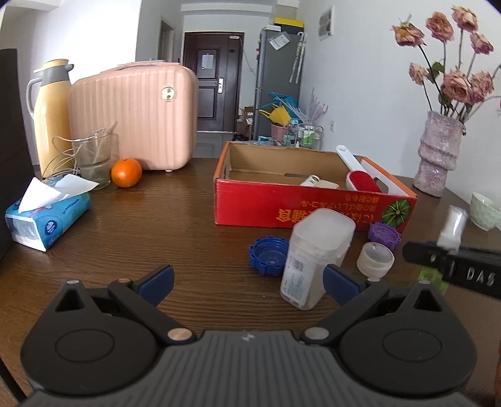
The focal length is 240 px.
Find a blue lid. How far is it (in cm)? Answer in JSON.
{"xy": [268, 255], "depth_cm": 26.4}
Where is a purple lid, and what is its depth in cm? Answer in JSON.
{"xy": [383, 234], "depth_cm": 30.1}
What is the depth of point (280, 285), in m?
0.220
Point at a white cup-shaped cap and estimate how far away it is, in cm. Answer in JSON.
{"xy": [374, 260], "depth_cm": 24.9}
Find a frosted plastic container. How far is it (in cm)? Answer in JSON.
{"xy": [315, 256], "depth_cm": 17.5}
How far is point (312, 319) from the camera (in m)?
0.198
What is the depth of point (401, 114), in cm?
91.2
